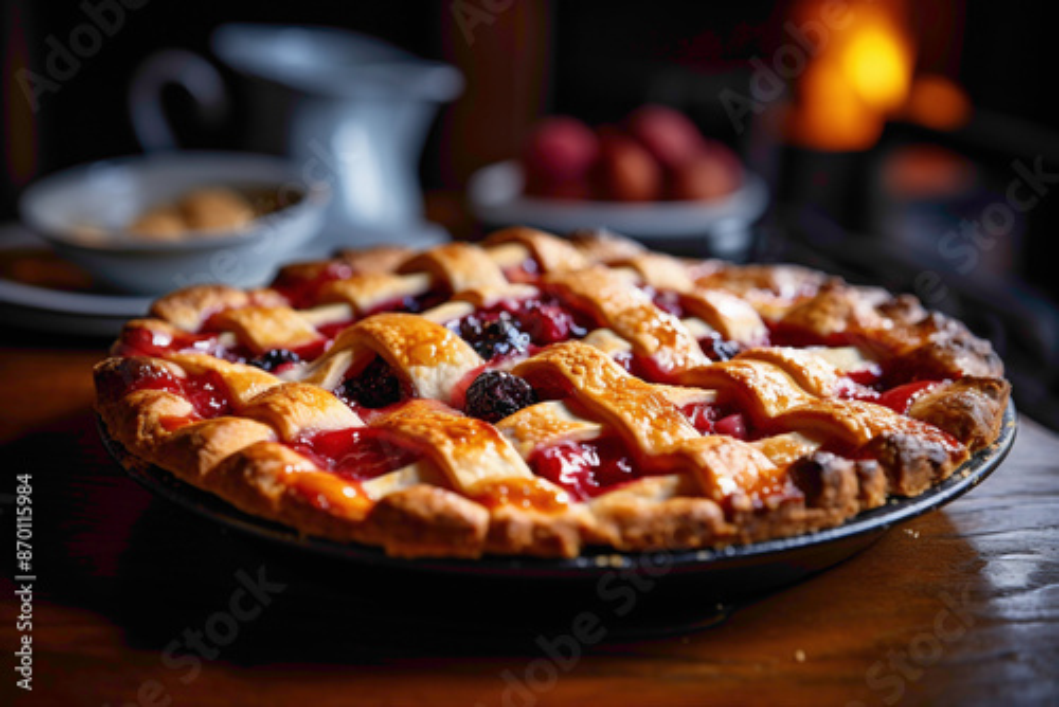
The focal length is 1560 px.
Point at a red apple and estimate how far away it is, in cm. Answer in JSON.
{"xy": [666, 134], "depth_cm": 84.3}
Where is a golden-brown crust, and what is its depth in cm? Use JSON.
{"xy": [585, 382], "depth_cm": 48.9}
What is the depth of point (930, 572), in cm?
48.1
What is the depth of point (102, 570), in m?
0.476
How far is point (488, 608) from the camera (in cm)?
44.4
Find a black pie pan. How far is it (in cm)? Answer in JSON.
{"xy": [583, 576], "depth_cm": 42.5}
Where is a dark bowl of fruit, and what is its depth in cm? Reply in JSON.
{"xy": [627, 185], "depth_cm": 82.0}
